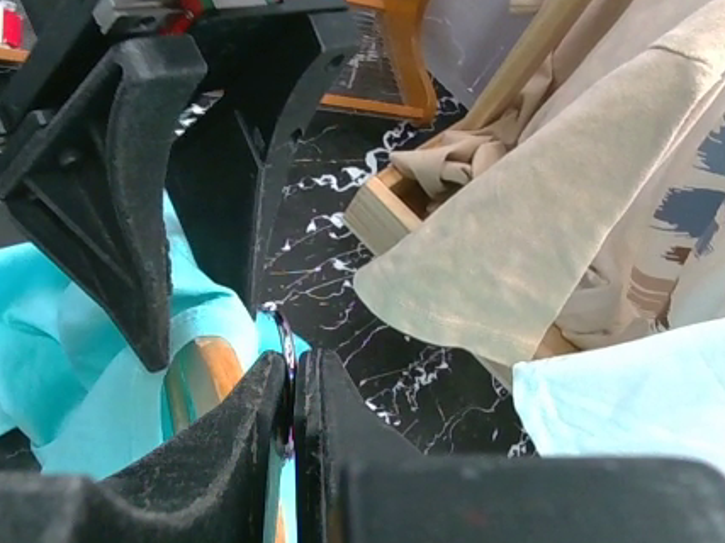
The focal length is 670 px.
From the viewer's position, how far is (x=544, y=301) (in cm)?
34.2

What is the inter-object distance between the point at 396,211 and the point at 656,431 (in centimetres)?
28.9

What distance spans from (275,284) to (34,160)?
338 millimetres

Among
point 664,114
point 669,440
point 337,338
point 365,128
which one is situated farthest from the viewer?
point 365,128

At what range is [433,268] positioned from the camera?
353mm

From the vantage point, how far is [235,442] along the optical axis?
8.9 cm

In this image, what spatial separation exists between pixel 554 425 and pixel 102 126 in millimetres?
262

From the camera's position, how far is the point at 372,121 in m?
0.675

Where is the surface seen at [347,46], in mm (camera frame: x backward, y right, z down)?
(-203, -5, -68)

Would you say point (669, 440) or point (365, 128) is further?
point (365, 128)

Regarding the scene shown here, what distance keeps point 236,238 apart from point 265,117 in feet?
0.155

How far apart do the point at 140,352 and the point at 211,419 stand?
140 mm

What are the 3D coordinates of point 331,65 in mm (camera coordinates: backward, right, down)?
(-206, -10, -63)

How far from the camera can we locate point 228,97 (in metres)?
0.223

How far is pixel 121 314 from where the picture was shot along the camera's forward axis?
22.2 centimetres

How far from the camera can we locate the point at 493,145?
532 millimetres

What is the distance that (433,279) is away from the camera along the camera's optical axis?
355 mm

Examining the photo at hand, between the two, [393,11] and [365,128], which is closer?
[365,128]

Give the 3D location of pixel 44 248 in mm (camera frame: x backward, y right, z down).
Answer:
(-218, -106, -8)

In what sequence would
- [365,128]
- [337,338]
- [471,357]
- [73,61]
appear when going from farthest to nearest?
[365,128]
[471,357]
[337,338]
[73,61]

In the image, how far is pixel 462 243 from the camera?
338mm

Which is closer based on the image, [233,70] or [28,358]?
[233,70]

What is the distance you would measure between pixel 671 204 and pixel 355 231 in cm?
26.4
